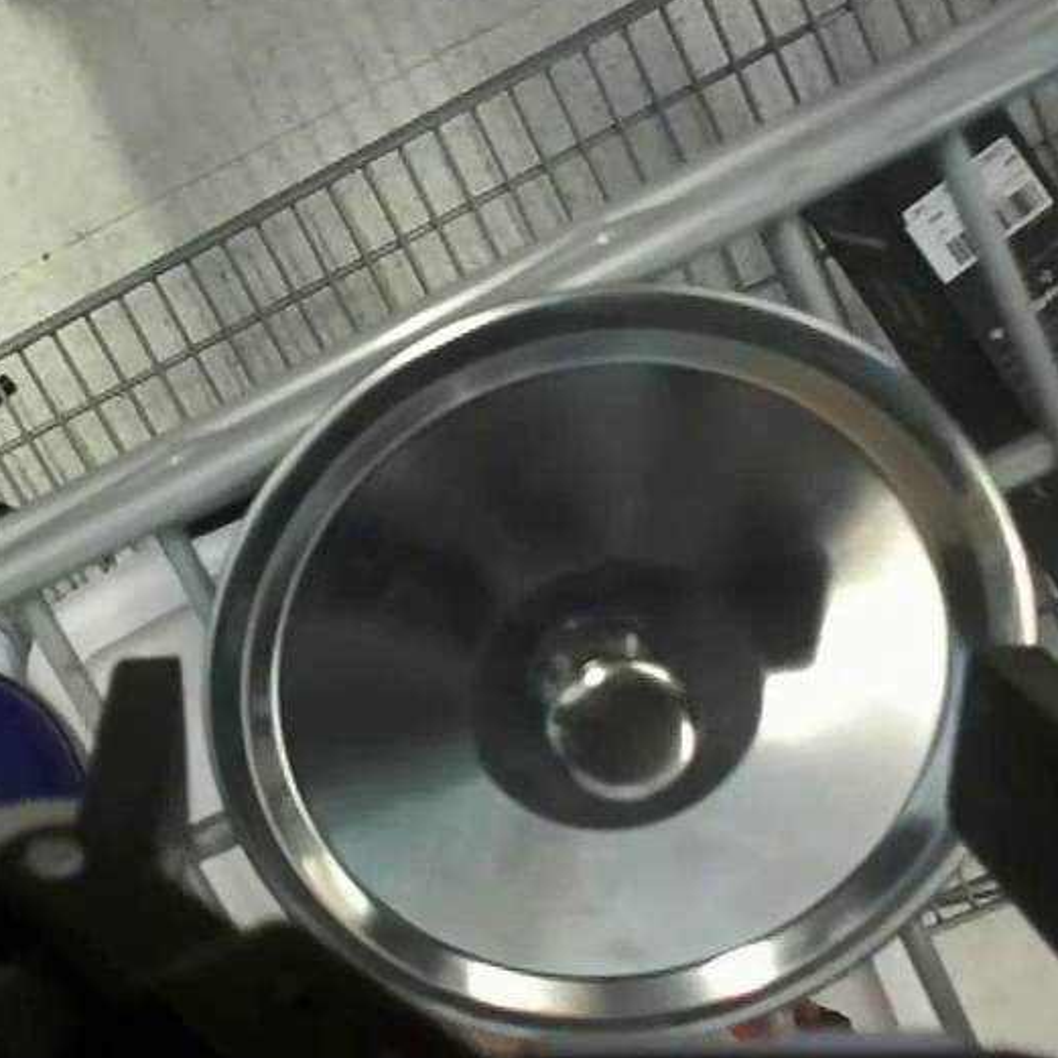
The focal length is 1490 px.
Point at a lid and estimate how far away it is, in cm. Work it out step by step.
Location: (624, 581)
Edges: (245, 531), (943, 775)
Size in pixels = √((943 − 245)² + (775 − 531)²) = 739 px
Physical size ≈ 7.9 cm
Depth = focal length × physical size / size in pixels = 1490 × 7.9 / 739 = 15.9 cm
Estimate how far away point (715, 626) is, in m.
0.159
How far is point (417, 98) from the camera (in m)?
0.813
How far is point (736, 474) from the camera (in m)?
0.156
